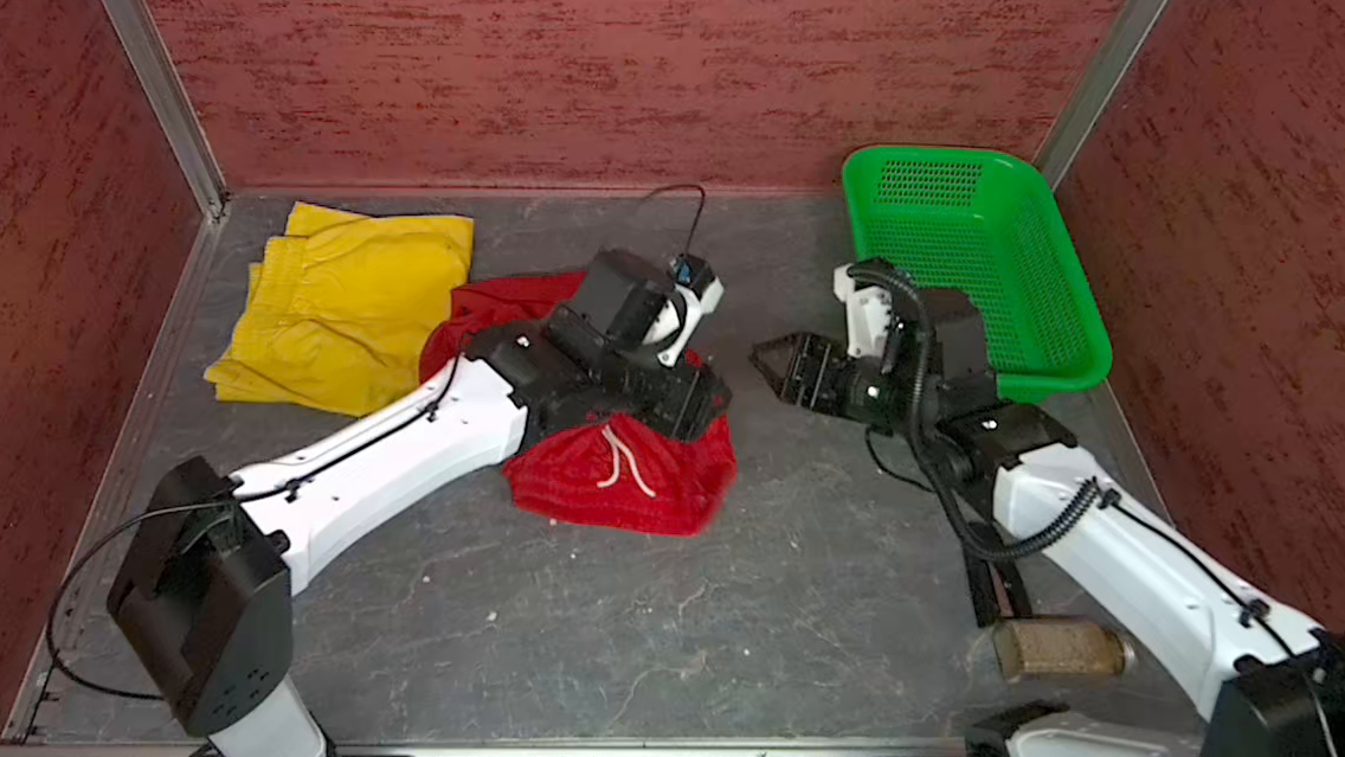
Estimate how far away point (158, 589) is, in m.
0.47
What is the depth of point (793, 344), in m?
0.76
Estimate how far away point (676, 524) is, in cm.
90.5
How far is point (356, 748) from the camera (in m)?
0.80
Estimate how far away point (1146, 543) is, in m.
0.51
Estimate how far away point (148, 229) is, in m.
1.11
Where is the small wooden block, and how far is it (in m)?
(1024, 647), 0.800 m
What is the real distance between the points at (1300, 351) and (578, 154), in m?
0.83
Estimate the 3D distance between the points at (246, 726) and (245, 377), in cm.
53.0
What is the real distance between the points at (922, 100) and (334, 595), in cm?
94.3
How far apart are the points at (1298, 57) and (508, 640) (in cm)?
94.7
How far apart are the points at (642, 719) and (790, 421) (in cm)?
37.0
